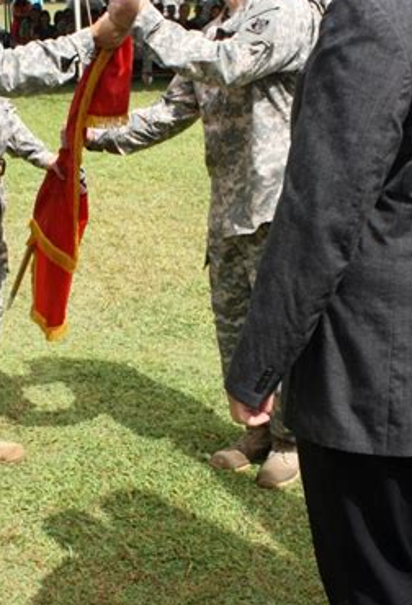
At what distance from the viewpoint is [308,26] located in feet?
12.1

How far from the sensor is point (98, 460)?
434cm

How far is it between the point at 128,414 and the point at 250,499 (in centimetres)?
97

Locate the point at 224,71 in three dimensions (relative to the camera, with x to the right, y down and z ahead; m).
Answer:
(0.07, -0.80, 3.40)

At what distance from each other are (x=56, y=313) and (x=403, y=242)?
231 centimetres

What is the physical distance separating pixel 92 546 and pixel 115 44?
1807 millimetres

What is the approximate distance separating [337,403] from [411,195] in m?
0.47

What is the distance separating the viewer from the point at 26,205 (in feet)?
28.5

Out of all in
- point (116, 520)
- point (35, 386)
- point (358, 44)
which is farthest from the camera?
point (35, 386)

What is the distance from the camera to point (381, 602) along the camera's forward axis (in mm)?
2318

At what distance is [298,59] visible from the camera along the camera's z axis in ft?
12.1

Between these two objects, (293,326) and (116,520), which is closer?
(293,326)

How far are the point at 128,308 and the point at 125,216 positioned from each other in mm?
2201

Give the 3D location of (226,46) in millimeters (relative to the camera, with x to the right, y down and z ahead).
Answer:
(72, -886, 3424)

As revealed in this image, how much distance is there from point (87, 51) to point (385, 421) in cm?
189

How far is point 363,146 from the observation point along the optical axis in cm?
195

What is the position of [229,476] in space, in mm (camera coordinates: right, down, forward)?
(97, 725, 4243)

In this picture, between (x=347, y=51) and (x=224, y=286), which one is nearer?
(x=347, y=51)

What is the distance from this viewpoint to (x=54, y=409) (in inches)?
192

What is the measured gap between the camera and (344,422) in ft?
7.12

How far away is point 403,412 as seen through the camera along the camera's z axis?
2.15m

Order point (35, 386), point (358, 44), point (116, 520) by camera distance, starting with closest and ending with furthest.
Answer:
1. point (358, 44)
2. point (116, 520)
3. point (35, 386)

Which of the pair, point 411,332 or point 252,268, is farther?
point 252,268
